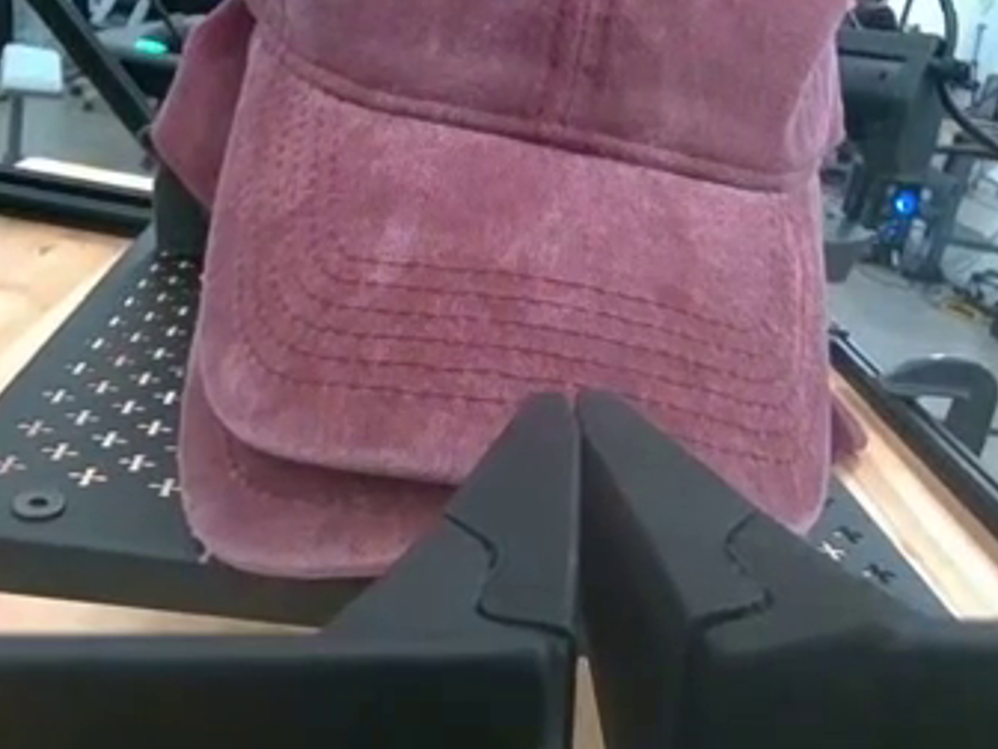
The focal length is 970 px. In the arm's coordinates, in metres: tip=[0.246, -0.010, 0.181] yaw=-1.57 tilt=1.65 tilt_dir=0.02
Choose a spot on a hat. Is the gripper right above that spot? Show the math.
Hat: pixel (500, 126)
Spot straight below the gripper: below the picture
Error right in the picture ≈ -0.011 m
Error up in the picture ≈ 0.085 m
Picture right, in the arm's axes = (cos(yaw), sin(yaw)) = (cos(-1.57), sin(-1.57)) = (0.001, -1.000)
Picture up, in the arm's axes = (-sin(yaw), cos(yaw)) = (1.000, 0.001)
Move = error right × picture right + error up × picture up = -0.011 × (0.001, -1.000) + 0.085 × (1.000, 0.001) = (0.085, 0.011) m
New position = tip + move = (0.246, -0.010) + (0.085, 0.011) = (0.331, 0.001) m
Length of the move = √(0.085² + 0.011²) = 0.086 m
Lined up (within 0.02 m)? 0.086 ≥ 0.02, so no
